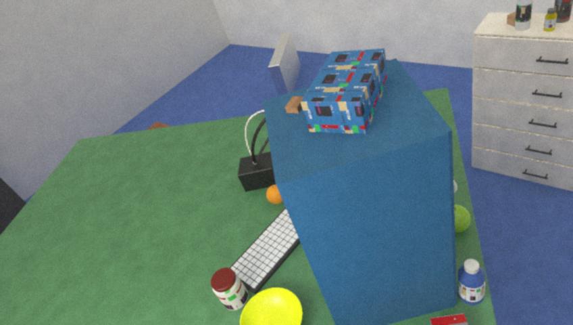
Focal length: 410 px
In the actual world, the box at <346, 91> is how far from the keyboard at <267, 253>, in cm? Roughly is fine. Answer: Around 68 cm.
Distance of the jar at <229, 288> relative to the bottle at <471, 282>, in cm? Roughly is fine. Answer: Around 58 cm.
the jar at <229, 288> or the box at <346, 91> nearer to camera Answer: The box.
How far is the keyboard at <267, 253> from me, looking through this camera, in cm? Roughly is fine. Answer: Around 121 cm.
